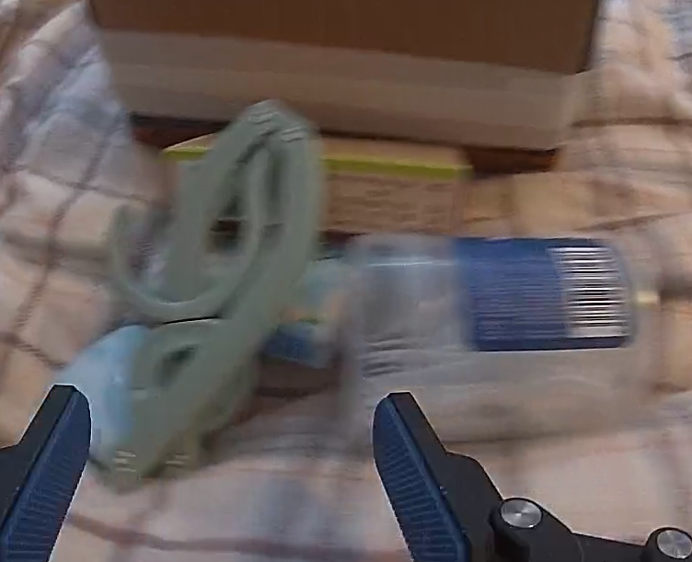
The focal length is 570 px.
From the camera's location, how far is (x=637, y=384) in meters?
0.14

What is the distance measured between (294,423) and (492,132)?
14.6 cm

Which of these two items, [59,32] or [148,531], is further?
[59,32]

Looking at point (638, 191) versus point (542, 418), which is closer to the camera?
point (542, 418)

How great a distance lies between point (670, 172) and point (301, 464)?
0.734ft

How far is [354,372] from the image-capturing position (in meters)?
0.16

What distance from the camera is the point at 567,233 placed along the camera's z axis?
0.728 ft

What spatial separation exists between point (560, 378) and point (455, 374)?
30mm

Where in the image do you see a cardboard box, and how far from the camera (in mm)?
[345, 3], 191 mm

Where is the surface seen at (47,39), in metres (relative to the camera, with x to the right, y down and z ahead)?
(-0.182, -0.153, 0.297)

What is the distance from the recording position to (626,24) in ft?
1.03

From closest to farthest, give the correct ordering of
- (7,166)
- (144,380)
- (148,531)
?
(148,531)
(144,380)
(7,166)

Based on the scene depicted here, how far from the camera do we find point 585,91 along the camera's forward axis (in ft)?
0.93

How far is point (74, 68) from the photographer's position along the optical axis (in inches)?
11.77

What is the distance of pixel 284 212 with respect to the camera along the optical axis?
171 mm

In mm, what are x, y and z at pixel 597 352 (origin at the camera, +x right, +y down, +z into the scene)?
(68, 19, 142)

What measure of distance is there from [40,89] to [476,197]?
246 mm

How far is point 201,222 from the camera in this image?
17.7 centimetres
